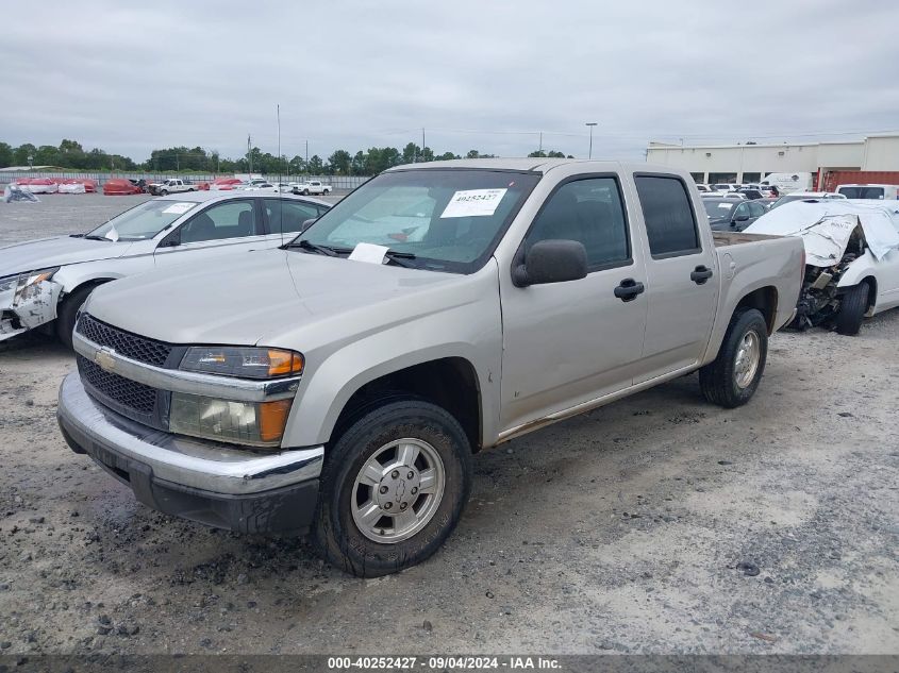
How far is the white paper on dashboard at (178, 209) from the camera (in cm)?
784.4
